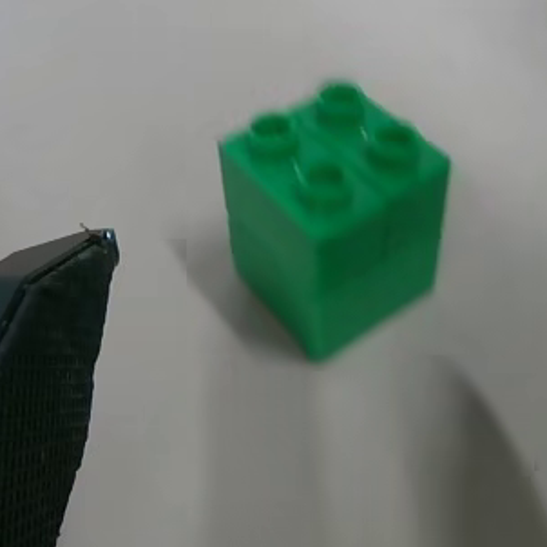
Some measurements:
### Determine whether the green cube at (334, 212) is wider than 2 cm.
yep

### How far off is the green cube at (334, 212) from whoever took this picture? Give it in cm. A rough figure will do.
The camera is 12 cm from the green cube at (334, 212).

